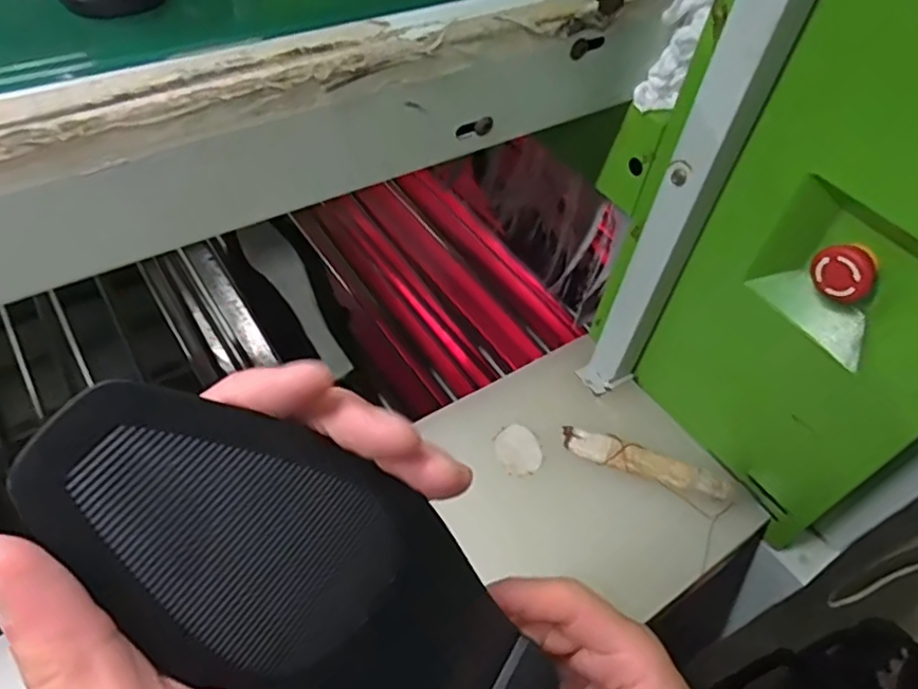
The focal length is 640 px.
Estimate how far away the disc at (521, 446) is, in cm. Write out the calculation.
Opposite edges: (518, 423), (518, 475)
Physical size ≈ 4.6 cm
Size in pixels = 475 - 423 = 52 px
Depth = focal length × physical size / size in pixels = 640 × 4.6 / 52 = 56.6 cm
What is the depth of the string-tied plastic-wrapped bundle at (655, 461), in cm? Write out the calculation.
Opposite edges: (564, 436), (732, 491)
Physical size ≈ 15.5 cm
Size in pixels = √((732 - 564)² + (491 - 436)²) = 177 px
Depth = focal length × physical size / size in pixels = 640 × 15.5 / 177 = 56.0 cm
